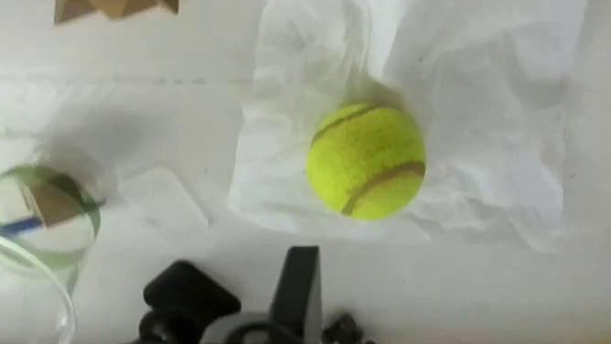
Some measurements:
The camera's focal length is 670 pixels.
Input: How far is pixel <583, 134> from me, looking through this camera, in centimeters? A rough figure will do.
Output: Approx. 37 cm
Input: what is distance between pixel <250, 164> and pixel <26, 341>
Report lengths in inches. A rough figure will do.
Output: Approx. 9 in
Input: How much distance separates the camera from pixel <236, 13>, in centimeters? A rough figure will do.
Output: Approx. 36 cm
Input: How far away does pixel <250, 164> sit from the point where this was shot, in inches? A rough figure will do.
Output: Approx. 16 in
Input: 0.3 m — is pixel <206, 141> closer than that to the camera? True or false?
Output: False
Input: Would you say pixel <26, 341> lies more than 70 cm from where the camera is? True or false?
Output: False
